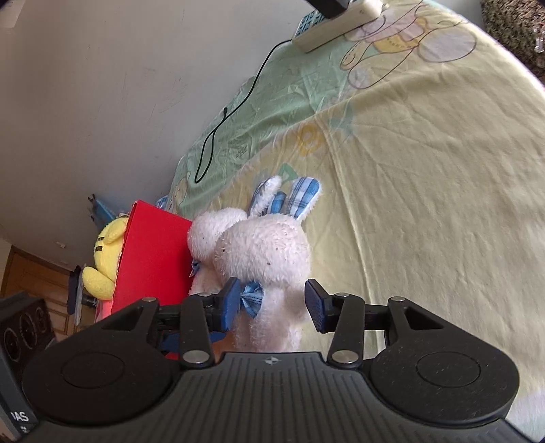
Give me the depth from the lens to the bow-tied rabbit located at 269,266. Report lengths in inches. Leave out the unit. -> 6.7
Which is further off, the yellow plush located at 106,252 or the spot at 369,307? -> yellow plush located at 106,252
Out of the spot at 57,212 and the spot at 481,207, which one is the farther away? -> spot at 57,212
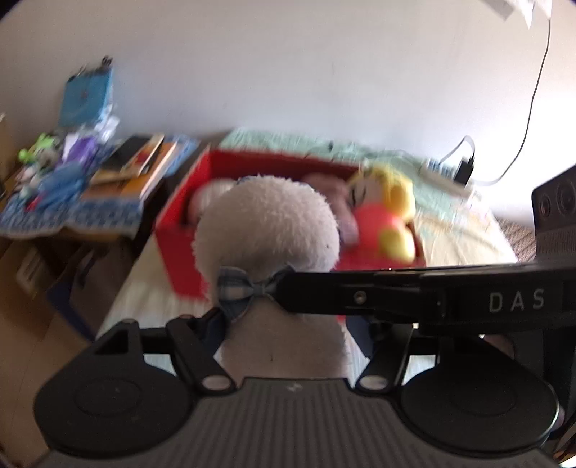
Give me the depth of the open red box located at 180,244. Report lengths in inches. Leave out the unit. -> 10.3
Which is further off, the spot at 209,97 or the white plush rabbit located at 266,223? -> spot at 209,97
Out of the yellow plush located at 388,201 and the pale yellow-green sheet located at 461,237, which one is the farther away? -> pale yellow-green sheet
